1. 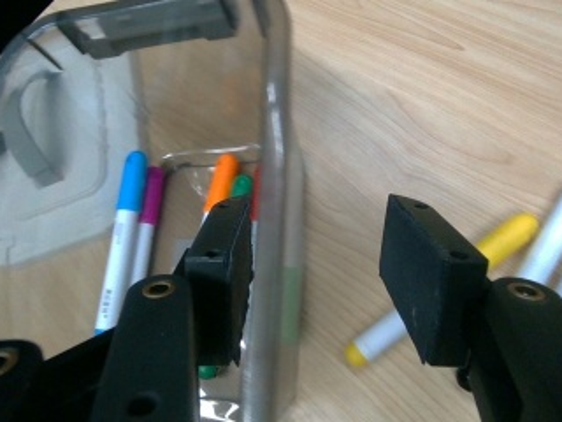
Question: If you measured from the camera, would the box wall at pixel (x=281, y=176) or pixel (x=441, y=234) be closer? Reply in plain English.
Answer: Comparing how far the box wall at pixel (x=281, y=176) and pixel (x=441, y=234) are from the camera, the nearer is pixel (x=441, y=234).

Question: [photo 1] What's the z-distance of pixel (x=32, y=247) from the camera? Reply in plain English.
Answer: Pixel (x=32, y=247) has a depth from the camera of 31.2 cm.

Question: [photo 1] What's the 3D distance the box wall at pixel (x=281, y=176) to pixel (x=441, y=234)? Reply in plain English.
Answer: The vector from the box wall at pixel (x=281, y=176) to pixel (x=441, y=234) has a length of 7.2 cm.

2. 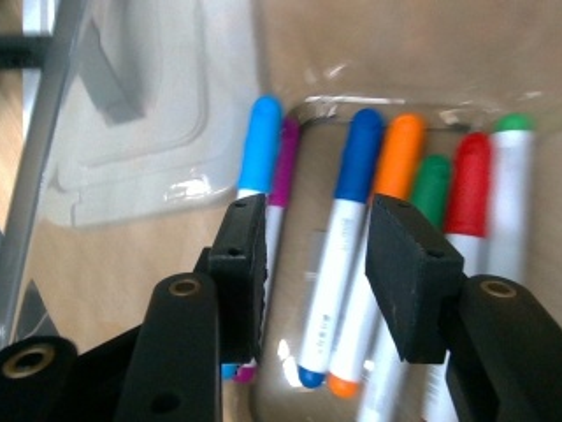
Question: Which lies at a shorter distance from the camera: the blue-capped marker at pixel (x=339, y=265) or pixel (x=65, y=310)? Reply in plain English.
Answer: Measured from the camera, the closer of the blue-capped marker at pixel (x=339, y=265) and pixel (x=65, y=310) is the blue-capped marker at pixel (x=339, y=265).

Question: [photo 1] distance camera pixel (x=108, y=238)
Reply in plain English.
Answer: The z-distance from the camera to pixel (x=108, y=238) is 30.4 cm.

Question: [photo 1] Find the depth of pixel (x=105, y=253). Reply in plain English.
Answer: The distance from the camera to pixel (x=105, y=253) comes out to 30.0 cm.

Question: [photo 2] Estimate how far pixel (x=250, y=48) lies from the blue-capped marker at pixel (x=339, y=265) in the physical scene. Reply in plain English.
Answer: The estimated distance from pixel (x=250, y=48) to the blue-capped marker at pixel (x=339, y=265) is 13.5 cm.

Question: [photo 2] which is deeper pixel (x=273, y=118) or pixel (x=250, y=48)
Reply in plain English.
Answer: When pixel (x=273, y=118) and pixel (x=250, y=48) are compared by camera distance, the farther is pixel (x=250, y=48).

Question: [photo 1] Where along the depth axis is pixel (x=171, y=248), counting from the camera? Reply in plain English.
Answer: Looking through the camera, pixel (x=171, y=248) is about 28.4 cm away.

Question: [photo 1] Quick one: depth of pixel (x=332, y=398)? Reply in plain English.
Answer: Measured from the camera, pixel (x=332, y=398) is 22.6 cm away.

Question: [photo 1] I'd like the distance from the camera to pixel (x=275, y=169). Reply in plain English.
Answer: The distance between the lens and pixel (x=275, y=169) is 14.2 cm.

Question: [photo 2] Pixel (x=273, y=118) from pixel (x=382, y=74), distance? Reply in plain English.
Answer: The real-world distance between pixel (x=273, y=118) and pixel (x=382, y=74) is approximately 6.8 cm.

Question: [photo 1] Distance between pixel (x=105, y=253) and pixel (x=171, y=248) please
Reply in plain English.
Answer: The real-world distance between pixel (x=105, y=253) and pixel (x=171, y=248) is approximately 5.9 cm.

